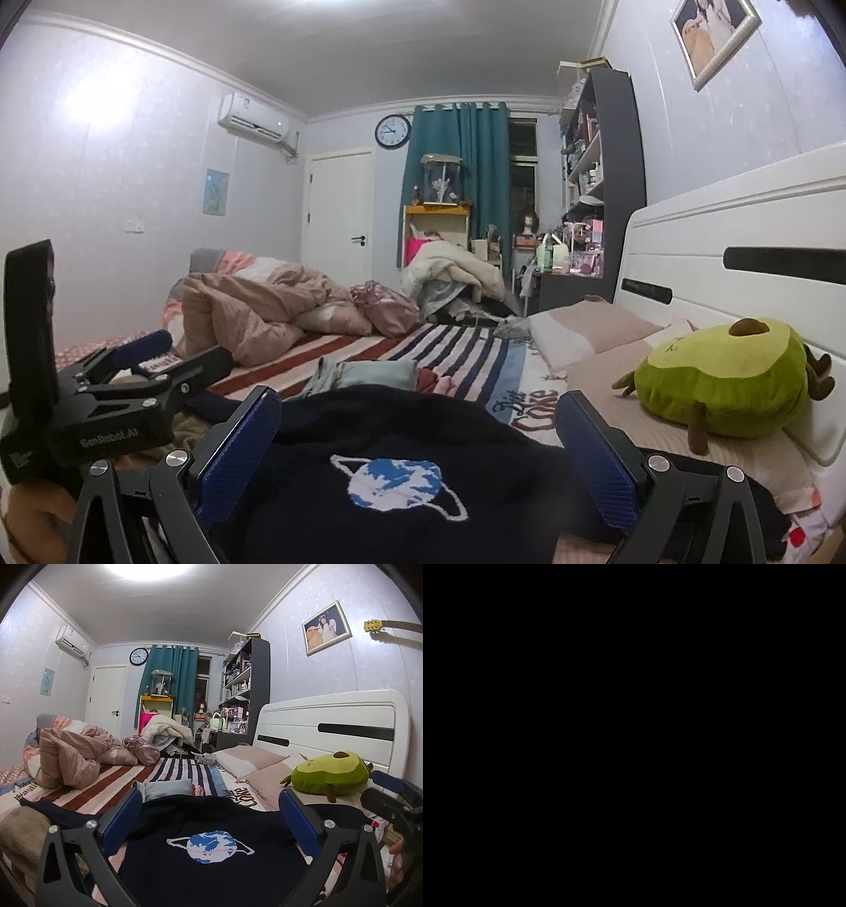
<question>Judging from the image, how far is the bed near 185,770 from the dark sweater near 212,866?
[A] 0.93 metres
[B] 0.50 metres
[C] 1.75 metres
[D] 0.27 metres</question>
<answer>[A] 0.93 metres</answer>
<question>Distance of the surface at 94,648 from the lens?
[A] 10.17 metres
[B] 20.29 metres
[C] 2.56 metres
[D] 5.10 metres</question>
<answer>[C] 2.56 metres</answer>
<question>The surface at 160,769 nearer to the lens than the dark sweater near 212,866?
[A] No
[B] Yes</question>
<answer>[A] No</answer>
